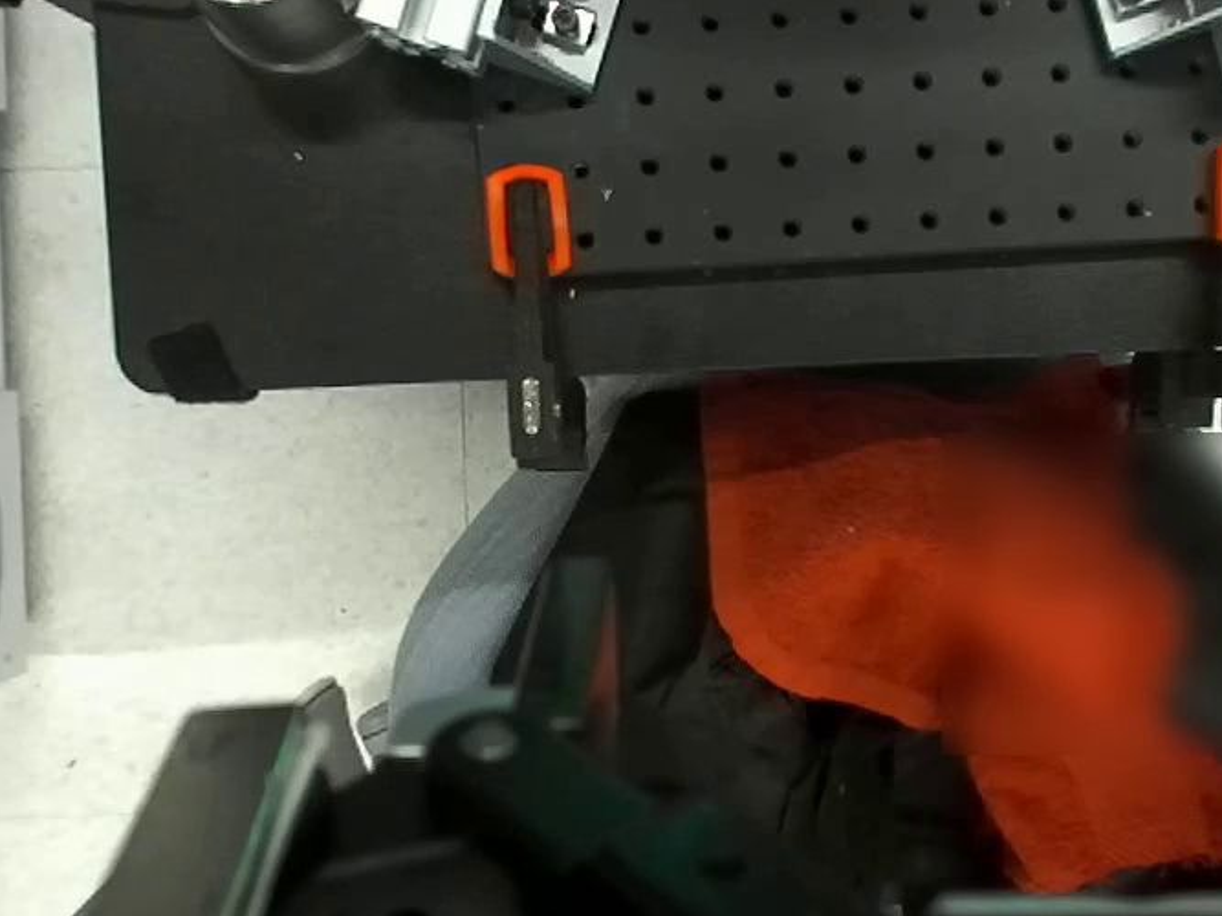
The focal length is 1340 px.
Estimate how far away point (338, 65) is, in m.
0.510
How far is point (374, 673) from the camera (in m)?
1.298
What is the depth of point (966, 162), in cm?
50.5
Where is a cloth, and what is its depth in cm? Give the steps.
Pixel: (938, 588)
Endpoints: (792, 692), (1160, 564)
Size in pixels = √((1160 − 792)² + (692 − 564)²) = 390 px
True size ≈ 16.2 cm
Distance = focal length × true size / size in pixels = 1340 × 16.2 / 390 = 55.7 cm
